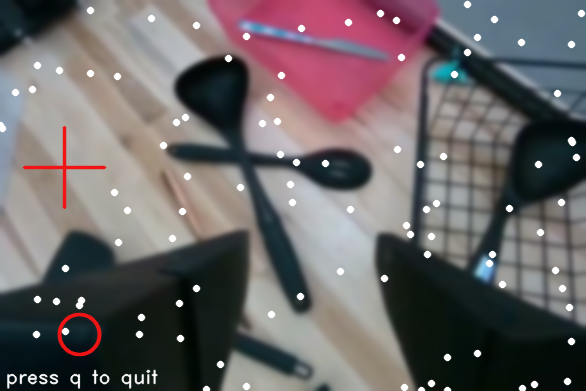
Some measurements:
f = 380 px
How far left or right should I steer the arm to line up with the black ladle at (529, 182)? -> It comes to 10.1in to the right.
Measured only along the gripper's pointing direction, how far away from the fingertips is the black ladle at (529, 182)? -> Approx. 11.1in.
